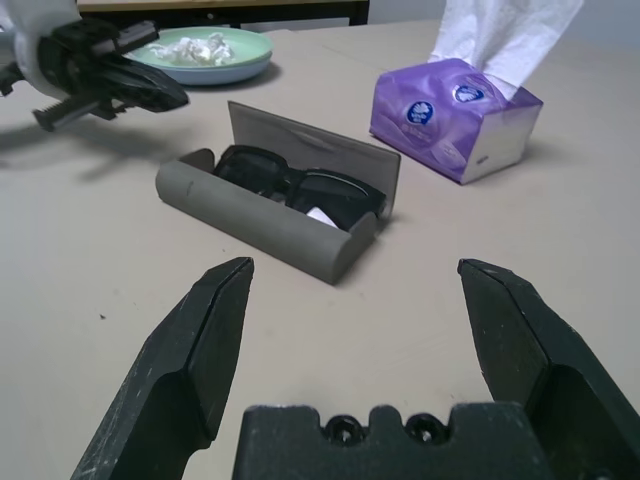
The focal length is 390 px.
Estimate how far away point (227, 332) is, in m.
0.100
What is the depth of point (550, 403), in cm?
7.9
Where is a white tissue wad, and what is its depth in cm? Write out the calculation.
Location: (190, 52)
Opposite edges: (157, 57), (230, 47)
Size in pixels = √((230 − 157)² + (57 − 47)²) = 74 px
True size ≈ 9.0 cm
Distance from the camera = focal length × true size ÷ size in pixels = 390 × 9.0 ÷ 74 = 47.4 cm
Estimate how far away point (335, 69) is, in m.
0.586
